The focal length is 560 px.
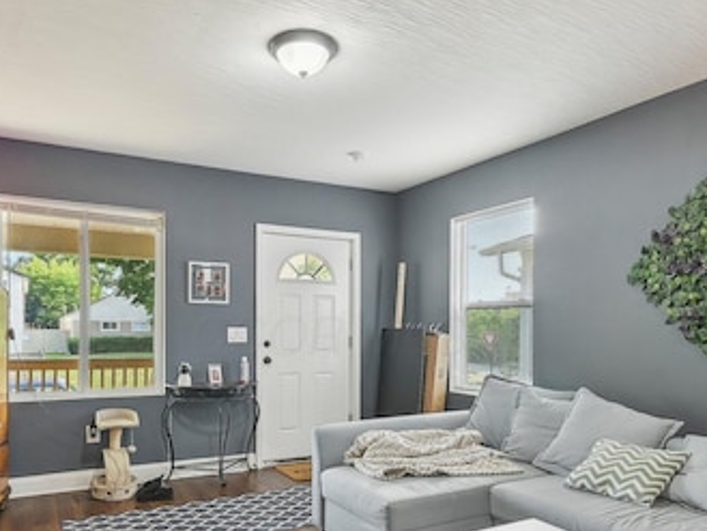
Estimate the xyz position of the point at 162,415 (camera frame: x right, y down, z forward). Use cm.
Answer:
(-153, 121, 432)

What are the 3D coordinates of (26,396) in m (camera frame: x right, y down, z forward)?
(-2.38, 0.96, 3.91)

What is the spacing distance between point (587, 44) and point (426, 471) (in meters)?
2.24

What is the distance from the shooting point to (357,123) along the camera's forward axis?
3.81 meters

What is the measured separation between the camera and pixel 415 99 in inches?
136

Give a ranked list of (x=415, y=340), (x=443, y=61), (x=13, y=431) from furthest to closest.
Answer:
(x=415, y=340) > (x=13, y=431) > (x=443, y=61)

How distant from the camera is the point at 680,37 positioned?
2812 millimetres

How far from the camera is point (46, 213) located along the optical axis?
4.15m

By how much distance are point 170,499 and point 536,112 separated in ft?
11.6

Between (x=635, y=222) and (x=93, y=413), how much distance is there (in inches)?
155

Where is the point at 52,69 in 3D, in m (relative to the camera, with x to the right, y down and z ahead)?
(-1.55, -0.98, 2.97)

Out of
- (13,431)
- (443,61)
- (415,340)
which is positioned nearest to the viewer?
(443,61)

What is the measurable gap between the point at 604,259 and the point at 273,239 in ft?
8.71

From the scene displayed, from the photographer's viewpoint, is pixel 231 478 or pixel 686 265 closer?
pixel 686 265

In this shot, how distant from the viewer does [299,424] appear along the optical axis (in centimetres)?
495

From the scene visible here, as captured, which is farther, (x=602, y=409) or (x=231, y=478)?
(x=231, y=478)

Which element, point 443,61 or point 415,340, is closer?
point 443,61

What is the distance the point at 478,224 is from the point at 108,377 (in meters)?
3.22

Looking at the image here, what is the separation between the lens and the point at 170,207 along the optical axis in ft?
14.9

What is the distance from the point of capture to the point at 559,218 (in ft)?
13.1

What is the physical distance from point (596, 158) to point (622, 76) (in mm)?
693

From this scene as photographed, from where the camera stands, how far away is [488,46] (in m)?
2.83

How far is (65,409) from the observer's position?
3.99 m
